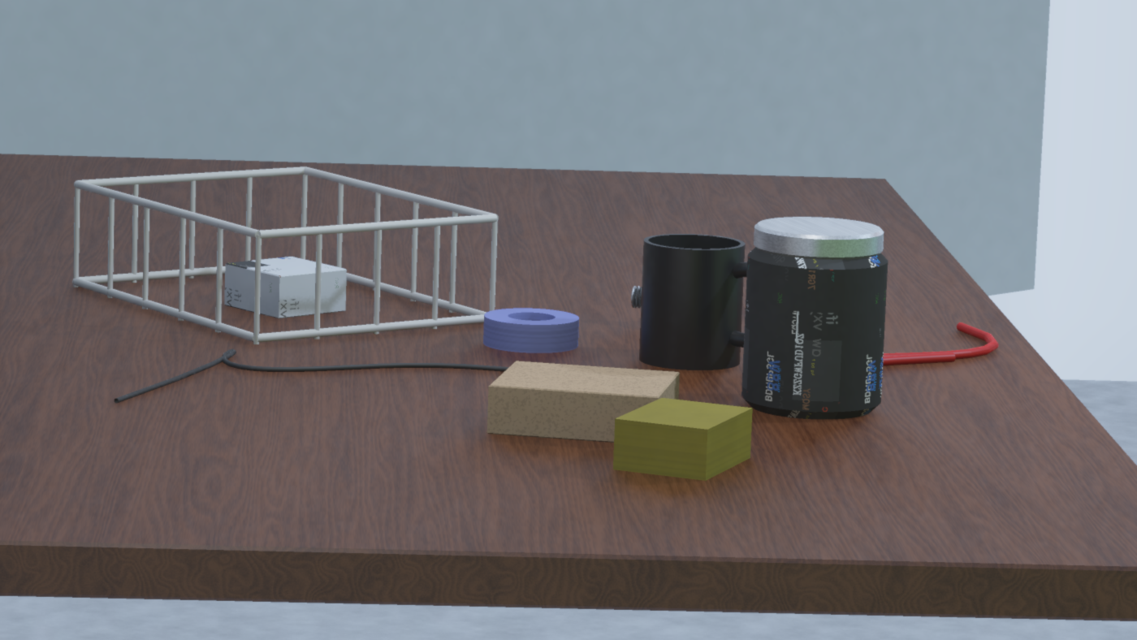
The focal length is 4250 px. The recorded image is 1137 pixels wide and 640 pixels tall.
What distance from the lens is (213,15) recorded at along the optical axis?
21.923 ft

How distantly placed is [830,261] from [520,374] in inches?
8.07

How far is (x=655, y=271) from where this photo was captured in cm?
278.3

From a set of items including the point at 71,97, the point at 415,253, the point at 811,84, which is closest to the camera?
the point at 415,253

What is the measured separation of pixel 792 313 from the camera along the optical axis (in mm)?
2620

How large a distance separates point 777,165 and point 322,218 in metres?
4.35

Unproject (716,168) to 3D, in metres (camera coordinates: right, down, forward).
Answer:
(0.264, -0.269, 7.567)

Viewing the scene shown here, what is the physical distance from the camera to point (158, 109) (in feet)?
21.75

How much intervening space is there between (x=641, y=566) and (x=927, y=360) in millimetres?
626

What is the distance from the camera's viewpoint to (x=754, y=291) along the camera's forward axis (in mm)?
2639

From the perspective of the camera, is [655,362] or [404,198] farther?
[404,198]

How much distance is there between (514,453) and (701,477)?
0.400 feet

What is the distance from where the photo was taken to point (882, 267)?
2636 mm

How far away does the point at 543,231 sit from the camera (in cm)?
335.0

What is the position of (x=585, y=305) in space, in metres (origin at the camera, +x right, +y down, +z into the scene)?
(0.012, -0.010, 3.015)

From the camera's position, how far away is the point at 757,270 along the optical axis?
263.5cm

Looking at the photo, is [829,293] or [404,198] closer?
[829,293]
